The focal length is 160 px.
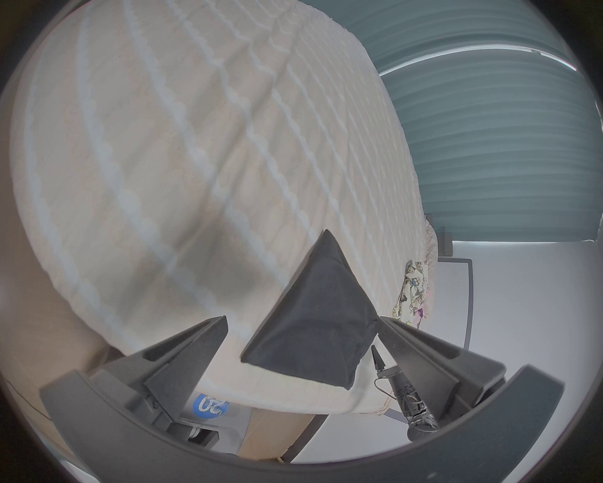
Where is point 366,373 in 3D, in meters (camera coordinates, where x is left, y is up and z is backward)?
(-0.207, -0.418, -0.410)

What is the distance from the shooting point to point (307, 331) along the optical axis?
0.20m

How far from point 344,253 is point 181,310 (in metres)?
0.26

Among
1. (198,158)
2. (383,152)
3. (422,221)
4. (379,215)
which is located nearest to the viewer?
(198,158)

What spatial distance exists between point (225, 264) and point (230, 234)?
0.03 meters

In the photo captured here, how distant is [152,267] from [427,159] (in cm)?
177.2

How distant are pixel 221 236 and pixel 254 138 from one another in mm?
119

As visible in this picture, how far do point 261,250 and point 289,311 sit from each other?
0.08 m

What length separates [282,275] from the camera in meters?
0.20

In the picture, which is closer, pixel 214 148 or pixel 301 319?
pixel 214 148

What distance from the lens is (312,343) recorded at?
20.7cm

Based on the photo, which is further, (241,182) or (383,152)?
(383,152)

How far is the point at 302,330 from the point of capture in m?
0.20

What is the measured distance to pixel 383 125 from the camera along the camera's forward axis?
520 millimetres

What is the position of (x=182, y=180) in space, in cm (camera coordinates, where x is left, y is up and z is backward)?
(10.4, 5.4, -11.8)

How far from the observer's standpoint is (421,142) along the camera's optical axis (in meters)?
1.06

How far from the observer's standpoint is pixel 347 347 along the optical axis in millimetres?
271

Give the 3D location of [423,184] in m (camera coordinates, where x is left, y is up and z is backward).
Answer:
(-1.184, 0.557, -1.294)

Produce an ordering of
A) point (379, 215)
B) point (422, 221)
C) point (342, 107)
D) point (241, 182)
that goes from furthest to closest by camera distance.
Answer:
1. point (422, 221)
2. point (379, 215)
3. point (342, 107)
4. point (241, 182)

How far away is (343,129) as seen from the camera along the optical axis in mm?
300

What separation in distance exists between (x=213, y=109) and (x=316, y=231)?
0.20 m

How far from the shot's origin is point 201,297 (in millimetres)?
131
